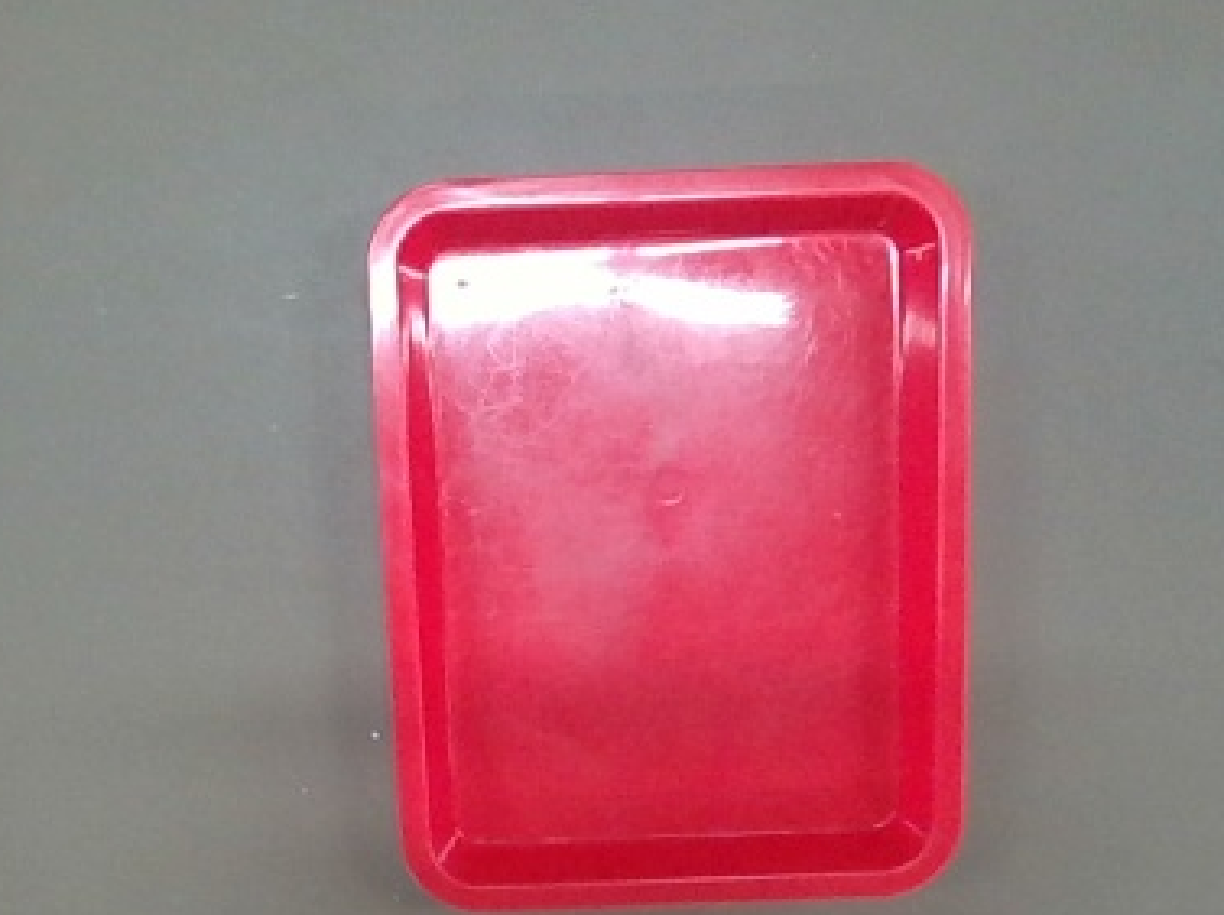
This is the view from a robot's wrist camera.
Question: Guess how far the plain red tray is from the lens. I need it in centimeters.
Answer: 60.0 centimeters

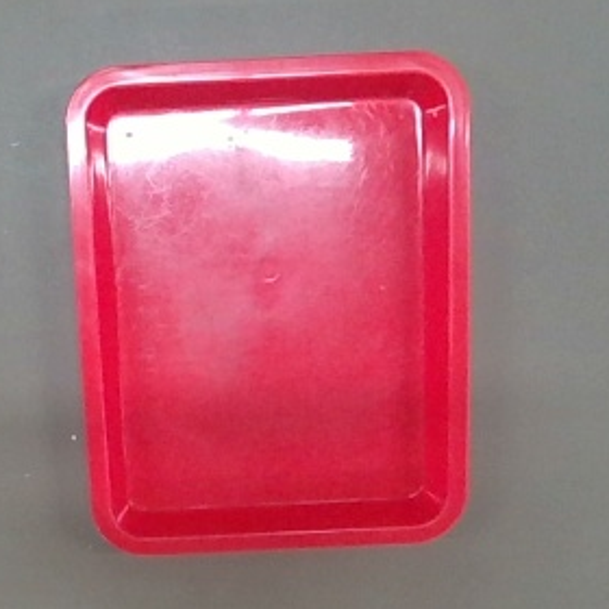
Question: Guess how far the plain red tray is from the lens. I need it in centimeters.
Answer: 60.0 centimeters

